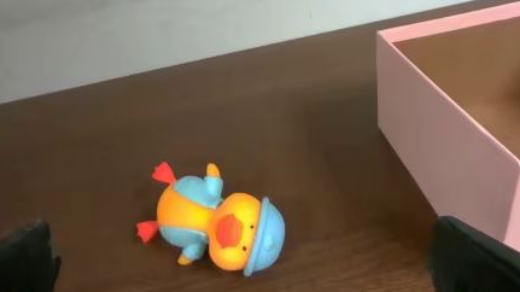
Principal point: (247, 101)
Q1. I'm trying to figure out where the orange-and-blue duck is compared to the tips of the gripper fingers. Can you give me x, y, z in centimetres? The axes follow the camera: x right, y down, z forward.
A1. (-0.8, 5.2, 17.3)

